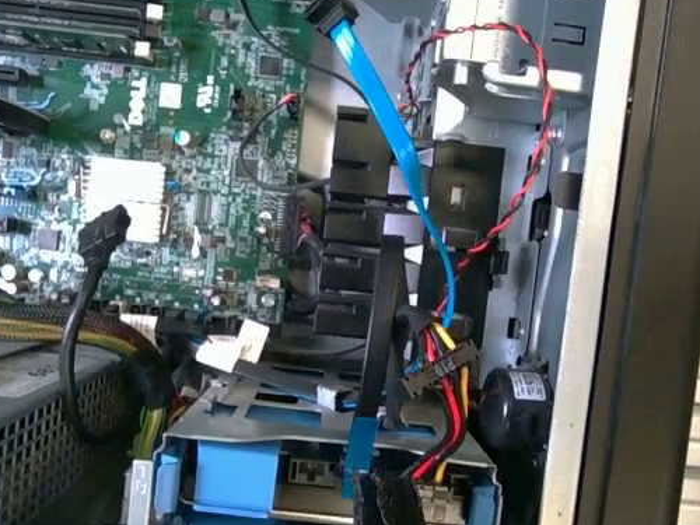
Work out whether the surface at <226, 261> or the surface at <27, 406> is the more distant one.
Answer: the surface at <226, 261>
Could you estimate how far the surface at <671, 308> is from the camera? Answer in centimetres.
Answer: about 16.8 cm
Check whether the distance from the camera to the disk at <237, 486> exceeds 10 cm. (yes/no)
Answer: yes
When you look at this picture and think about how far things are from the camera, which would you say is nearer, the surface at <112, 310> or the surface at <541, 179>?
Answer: the surface at <541, 179>
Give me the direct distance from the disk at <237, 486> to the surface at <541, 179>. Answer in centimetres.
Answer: about 16.4 cm
